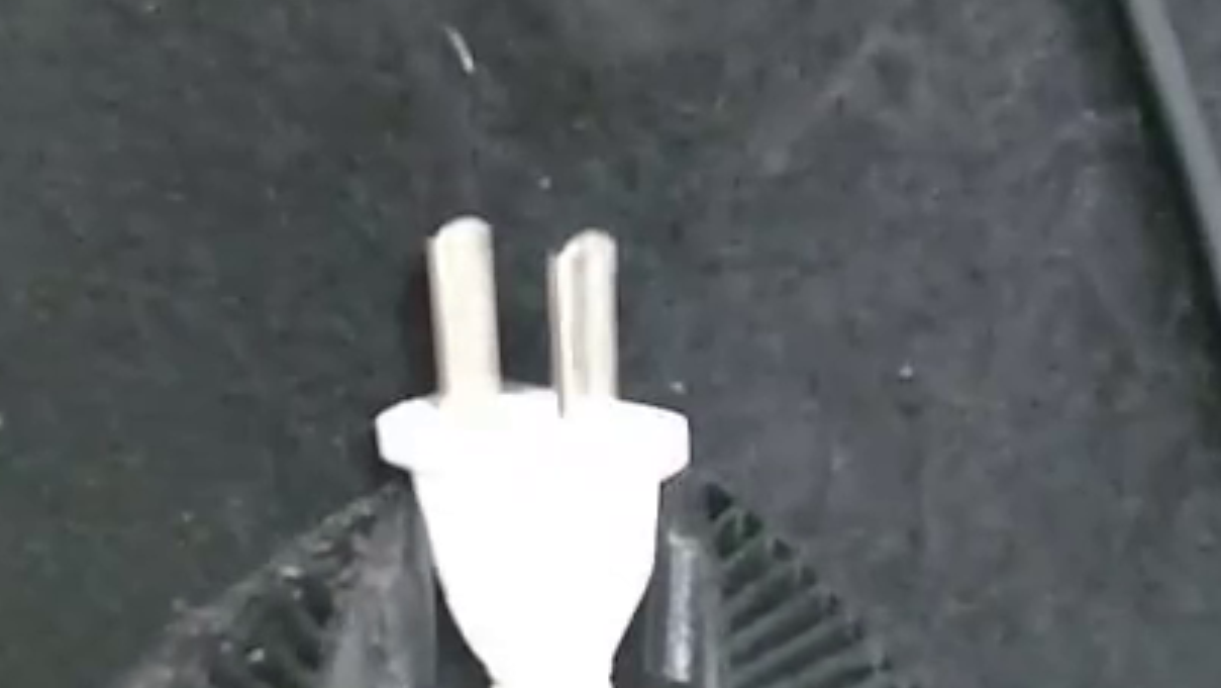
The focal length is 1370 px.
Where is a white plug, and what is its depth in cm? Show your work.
Pixel: (525, 459)
Edges: (433, 563), (678, 474)
Size in the image = √((678 - 433)² + (563 - 474)²) = 261 px
Actual size ≈ 2.2 cm
Depth = focal length · actual size / size in the image = 1370 · 2.2 / 261 = 11.5 cm
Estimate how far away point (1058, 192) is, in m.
0.117
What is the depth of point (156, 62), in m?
0.109
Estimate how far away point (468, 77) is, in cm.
11.1
